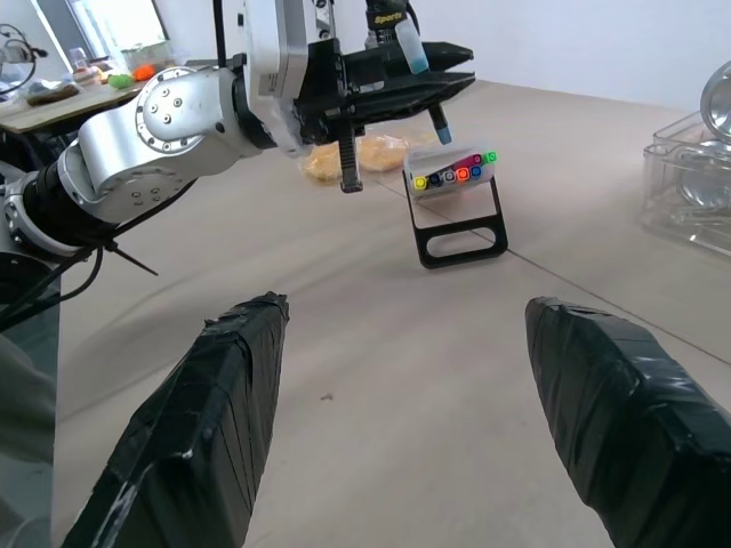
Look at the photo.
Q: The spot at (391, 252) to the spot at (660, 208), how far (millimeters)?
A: 235
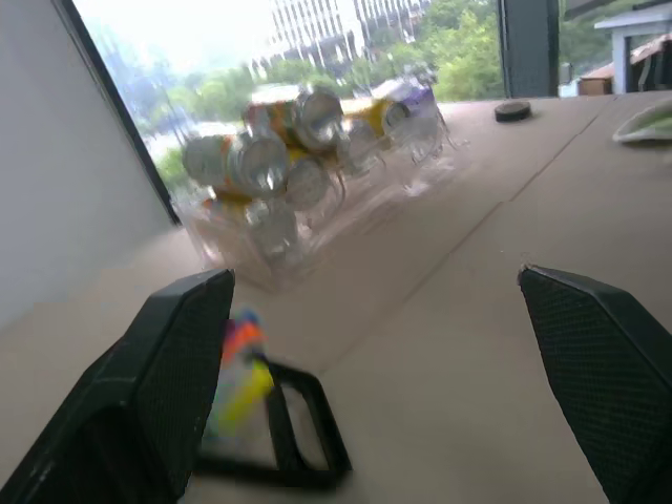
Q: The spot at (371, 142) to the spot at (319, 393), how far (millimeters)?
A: 273
